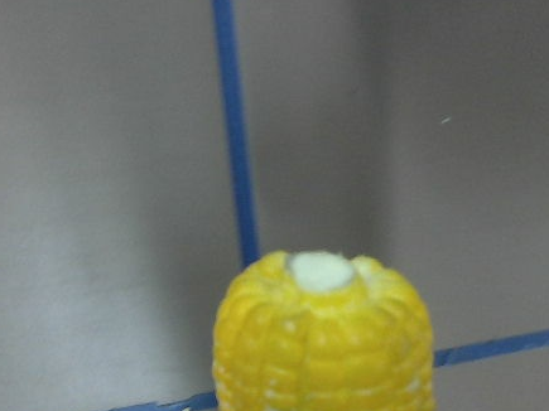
Q: Range to the spot at [37, 399]?
[A] 322 millimeters
[B] 68 millimeters
[C] 148 millimeters
A: [A]
Q: What depth does the camera see the spot at [111, 383] at?
[A] 556 millimeters
[B] 190 millimeters
[C] 325 millimeters
A: [C]
Q: camera to the spot at [453, 276] distance pls
[A] 336 millimeters
[B] 552 millimeters
A: [A]
Q: What is the depth value of the spot at [141, 71]?
[A] 43 millimeters
[B] 158 millimeters
[C] 83 millimeters
[D] 303 millimeters
A: [D]
Q: What depth does the camera see the spot at [77, 72] at?
[A] 189 millimeters
[B] 300 millimeters
[C] 75 millimeters
[D] 119 millimeters
A: [B]
